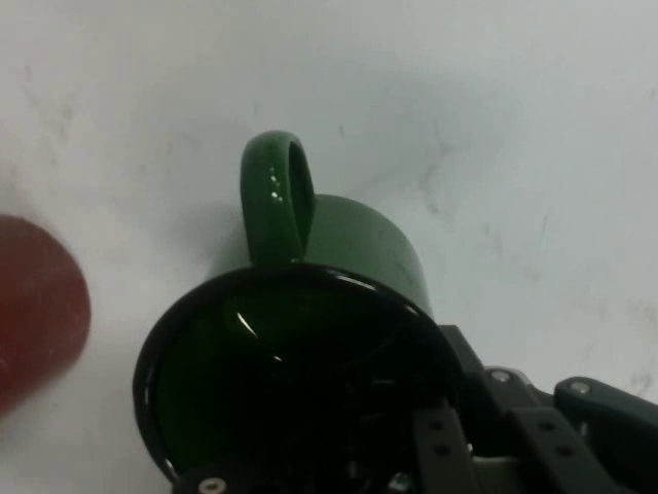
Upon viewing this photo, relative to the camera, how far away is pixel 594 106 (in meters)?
0.265

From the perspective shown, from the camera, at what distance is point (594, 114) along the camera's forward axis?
0.265 m

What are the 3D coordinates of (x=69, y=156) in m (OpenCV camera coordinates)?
(-0.120, -0.041, 0.290)

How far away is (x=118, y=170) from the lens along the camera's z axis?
0.949ft

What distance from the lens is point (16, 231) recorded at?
0.928 feet

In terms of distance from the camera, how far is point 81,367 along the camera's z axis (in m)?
0.309

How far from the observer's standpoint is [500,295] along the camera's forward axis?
28.2 cm

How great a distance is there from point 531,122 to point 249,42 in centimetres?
12.7

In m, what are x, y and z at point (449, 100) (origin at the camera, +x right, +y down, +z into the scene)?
(0.052, -0.063, 0.270)

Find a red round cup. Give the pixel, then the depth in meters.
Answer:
(36,309), 0.259 meters

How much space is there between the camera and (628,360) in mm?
282

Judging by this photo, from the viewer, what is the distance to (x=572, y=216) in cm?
27.3

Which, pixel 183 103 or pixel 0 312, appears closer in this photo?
pixel 0 312

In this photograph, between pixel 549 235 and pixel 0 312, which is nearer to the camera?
pixel 0 312

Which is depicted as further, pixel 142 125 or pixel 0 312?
pixel 142 125

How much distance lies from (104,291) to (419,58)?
0.597 feet

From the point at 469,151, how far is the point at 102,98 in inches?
6.55

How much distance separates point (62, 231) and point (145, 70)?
3.37 inches

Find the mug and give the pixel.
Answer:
(340, 268)
